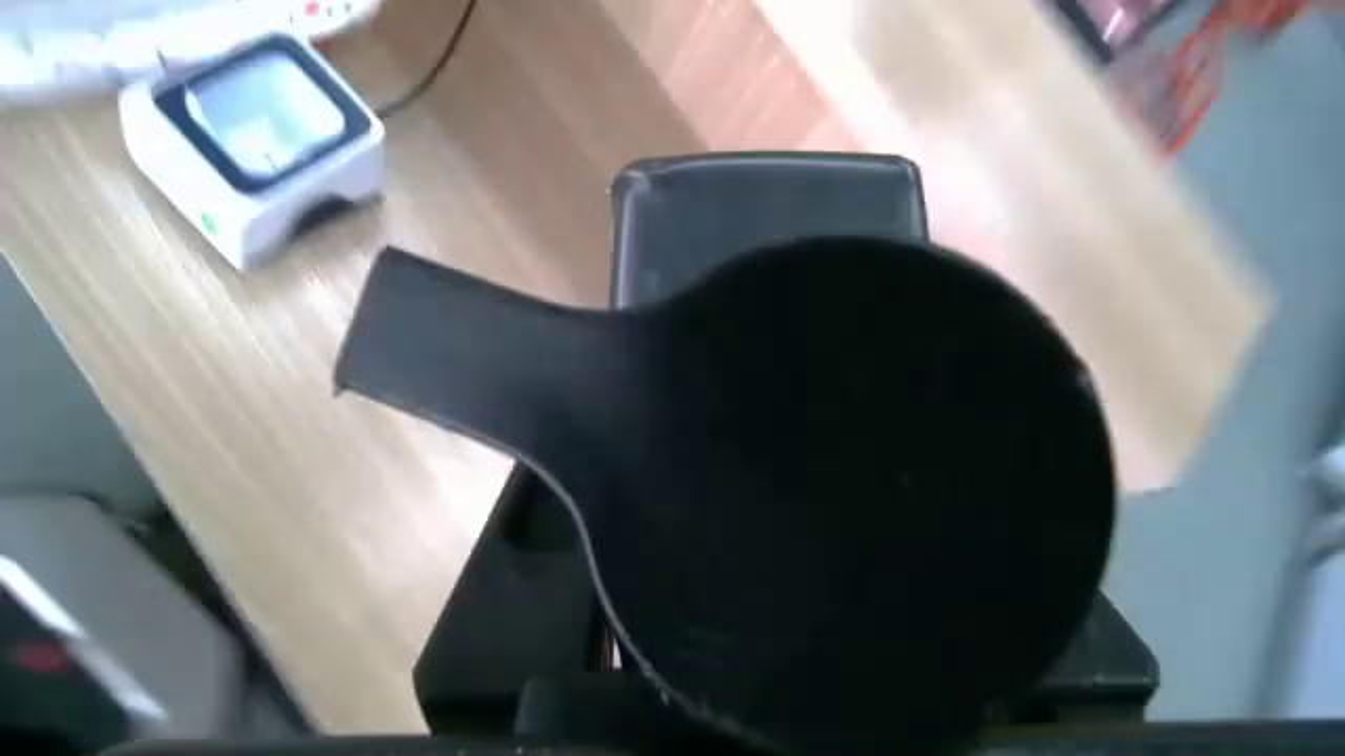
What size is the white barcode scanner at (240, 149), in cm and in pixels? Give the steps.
Actual size ~ 12.3 cm
Edge pixels: (165, 194), (348, 87)
Size in pixels = sqrt((348 - 165)**2 + (194 - 87)**2) = 212 px
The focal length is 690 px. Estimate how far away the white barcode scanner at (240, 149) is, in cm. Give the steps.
Distance from the camera = focal length * actual size / size in pixels = 690 * 12.3 / 212 = 40.0 cm
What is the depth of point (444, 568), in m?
0.405
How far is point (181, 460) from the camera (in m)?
0.369
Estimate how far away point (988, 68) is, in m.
0.369
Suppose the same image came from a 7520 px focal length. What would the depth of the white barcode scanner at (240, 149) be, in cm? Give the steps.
Distance from the camera = focal length * actual size / size in pixels = 7520 * 12.3 / 212 = 436.3 cm
